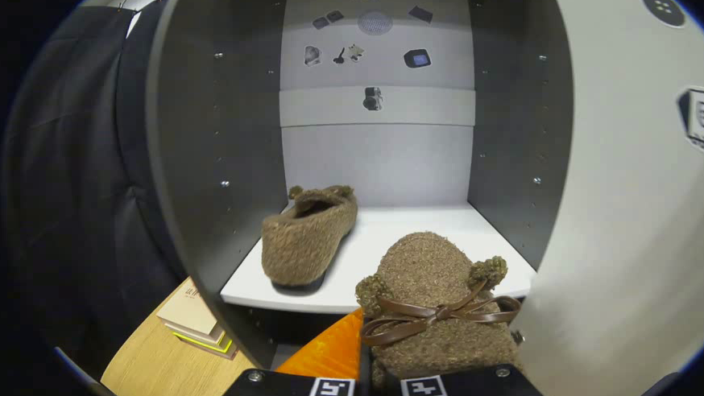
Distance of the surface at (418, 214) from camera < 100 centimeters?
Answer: Yes.
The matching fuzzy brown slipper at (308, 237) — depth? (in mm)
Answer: 229 millimeters.
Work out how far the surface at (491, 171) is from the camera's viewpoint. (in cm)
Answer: 35.3 centimeters.
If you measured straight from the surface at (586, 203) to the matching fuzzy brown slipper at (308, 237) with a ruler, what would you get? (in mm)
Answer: 234 millimeters.
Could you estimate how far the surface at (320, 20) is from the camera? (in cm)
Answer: 37.2 centimeters.
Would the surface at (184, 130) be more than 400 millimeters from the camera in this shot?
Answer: No.
